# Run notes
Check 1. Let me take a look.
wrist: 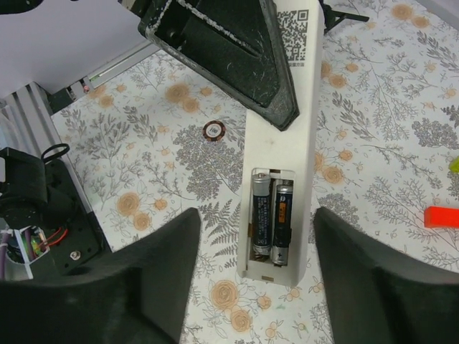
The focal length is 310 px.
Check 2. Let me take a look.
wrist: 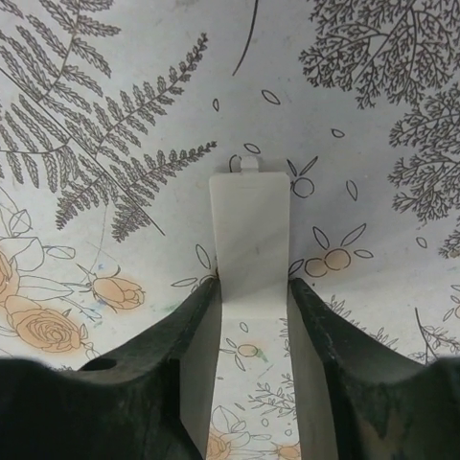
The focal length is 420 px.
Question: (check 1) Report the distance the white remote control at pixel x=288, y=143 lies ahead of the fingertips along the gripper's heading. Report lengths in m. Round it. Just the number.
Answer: 0.03

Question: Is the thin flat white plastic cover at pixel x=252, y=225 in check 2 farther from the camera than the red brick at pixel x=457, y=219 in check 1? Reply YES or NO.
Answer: NO

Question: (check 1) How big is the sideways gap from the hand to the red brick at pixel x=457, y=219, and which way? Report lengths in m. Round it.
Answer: right 0.27

